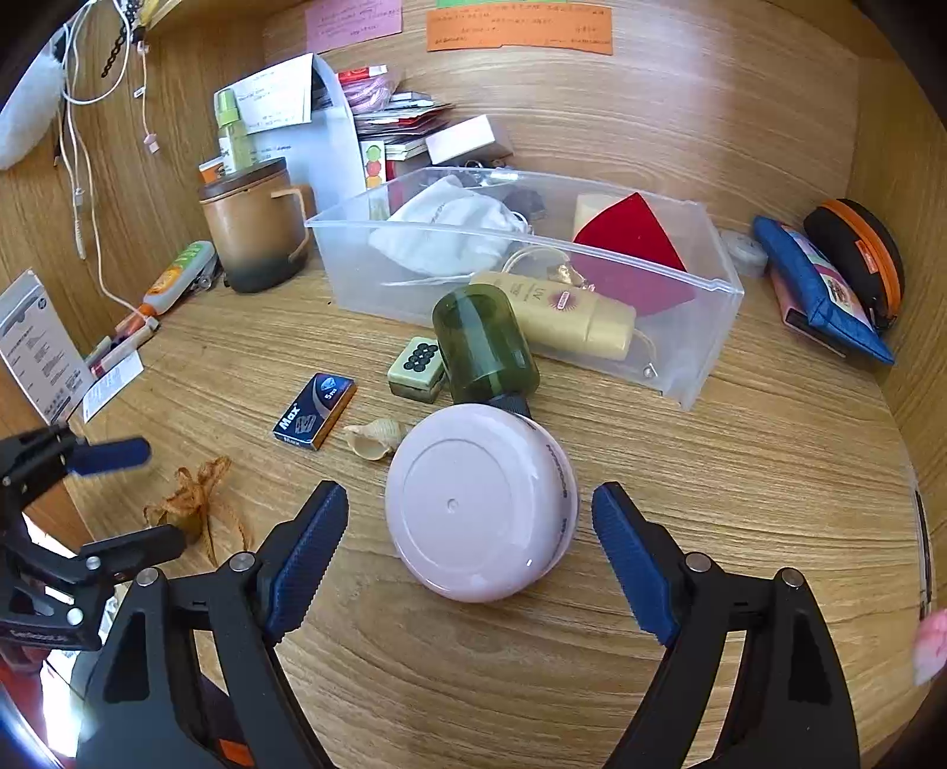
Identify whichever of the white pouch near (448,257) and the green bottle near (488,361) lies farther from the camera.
Looks like the white pouch.

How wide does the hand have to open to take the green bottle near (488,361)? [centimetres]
I'd say 3.8cm.

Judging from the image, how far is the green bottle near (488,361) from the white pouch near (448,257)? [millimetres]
70mm or so.

